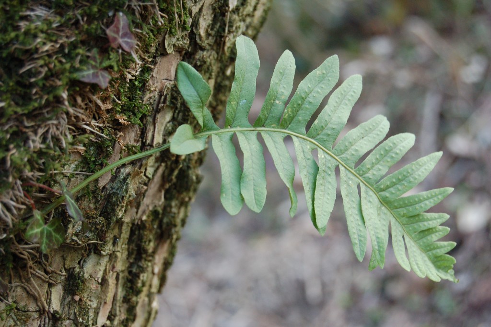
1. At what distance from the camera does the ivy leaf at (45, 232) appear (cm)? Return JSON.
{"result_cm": 28.3}
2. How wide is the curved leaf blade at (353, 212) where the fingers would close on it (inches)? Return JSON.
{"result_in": 0.4}
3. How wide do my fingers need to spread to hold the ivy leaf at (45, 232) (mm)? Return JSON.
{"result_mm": 20}
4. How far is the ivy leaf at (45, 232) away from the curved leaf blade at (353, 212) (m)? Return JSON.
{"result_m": 0.177}
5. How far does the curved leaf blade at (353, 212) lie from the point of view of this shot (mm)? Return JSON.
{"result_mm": 323}
